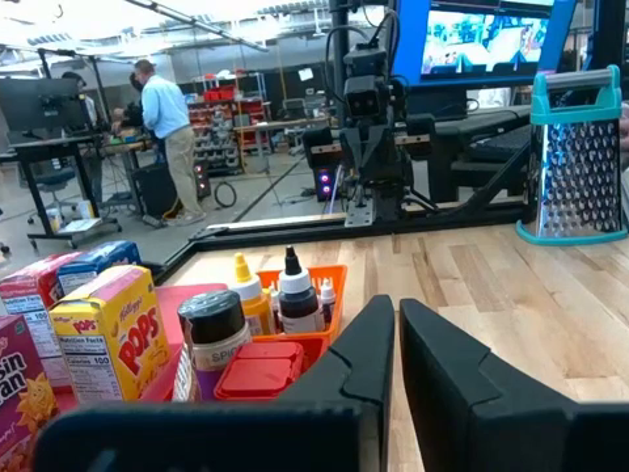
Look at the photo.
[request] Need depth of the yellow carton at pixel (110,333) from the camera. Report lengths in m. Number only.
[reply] 0.32
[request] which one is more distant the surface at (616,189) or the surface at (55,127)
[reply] surface at (55,127)
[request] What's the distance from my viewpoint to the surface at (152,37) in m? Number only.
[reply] 4.28
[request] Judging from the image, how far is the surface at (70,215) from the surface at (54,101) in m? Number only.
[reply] 1.03
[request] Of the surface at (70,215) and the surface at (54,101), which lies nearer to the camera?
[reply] surface at (54,101)
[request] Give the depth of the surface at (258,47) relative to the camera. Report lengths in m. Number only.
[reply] 4.30
